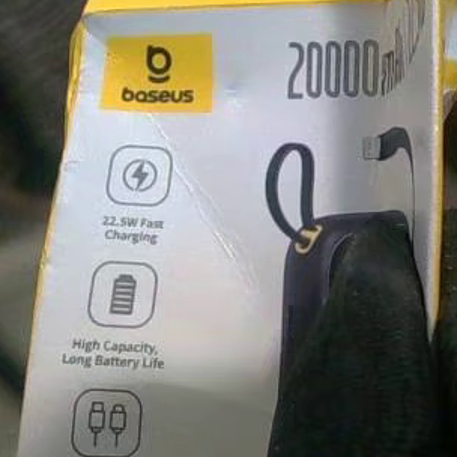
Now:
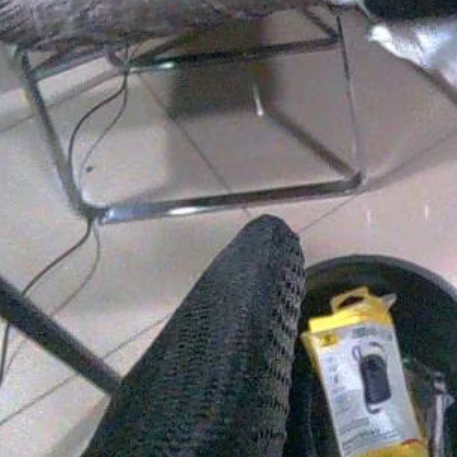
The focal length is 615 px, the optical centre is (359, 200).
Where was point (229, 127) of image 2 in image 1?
hidden
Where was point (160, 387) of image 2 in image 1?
on the gripper
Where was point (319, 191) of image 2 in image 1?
hidden
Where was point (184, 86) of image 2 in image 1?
hidden
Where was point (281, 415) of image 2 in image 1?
on the gripper
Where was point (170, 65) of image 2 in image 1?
hidden
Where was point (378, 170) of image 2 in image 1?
hidden
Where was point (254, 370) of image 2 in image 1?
on the gripper
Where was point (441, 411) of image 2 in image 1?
out of view
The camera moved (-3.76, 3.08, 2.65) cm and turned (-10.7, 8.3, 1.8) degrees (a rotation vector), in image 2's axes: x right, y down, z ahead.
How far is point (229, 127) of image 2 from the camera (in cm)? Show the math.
In image 1: hidden, so can't triangulate
Depth ≈ 105.6 cm
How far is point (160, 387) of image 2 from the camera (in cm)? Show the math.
In image 1: it moves with the camera, so can't triangulate
Depth ≈ 6.4 cm
